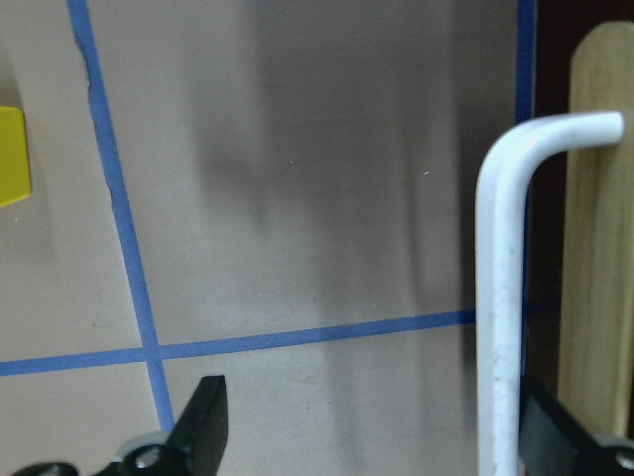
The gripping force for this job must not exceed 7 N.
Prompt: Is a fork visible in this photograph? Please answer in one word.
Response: No

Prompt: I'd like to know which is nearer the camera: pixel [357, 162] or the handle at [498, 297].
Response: The handle at [498, 297]

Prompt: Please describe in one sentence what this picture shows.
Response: The picture shows a curved white bar beside a wooden piece, above a grey surface marked with blue lines, with part of a yellow object at the left edge and dark gripper fingers at the bottom.

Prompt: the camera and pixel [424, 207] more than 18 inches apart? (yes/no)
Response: No

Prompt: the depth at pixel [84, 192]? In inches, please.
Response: 10.5 inches

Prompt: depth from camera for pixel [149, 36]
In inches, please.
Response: 9.7 inches

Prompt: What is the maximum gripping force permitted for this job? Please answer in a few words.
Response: 7 N

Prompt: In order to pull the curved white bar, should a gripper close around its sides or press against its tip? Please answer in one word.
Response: Sides

